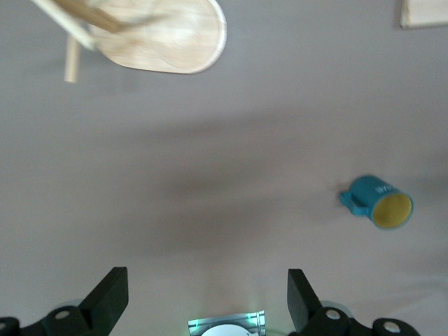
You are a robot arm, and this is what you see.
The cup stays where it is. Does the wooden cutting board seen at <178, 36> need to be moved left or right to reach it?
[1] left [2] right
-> 2
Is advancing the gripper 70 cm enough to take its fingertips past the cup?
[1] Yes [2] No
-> 1
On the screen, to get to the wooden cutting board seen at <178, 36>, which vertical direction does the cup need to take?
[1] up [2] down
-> 1
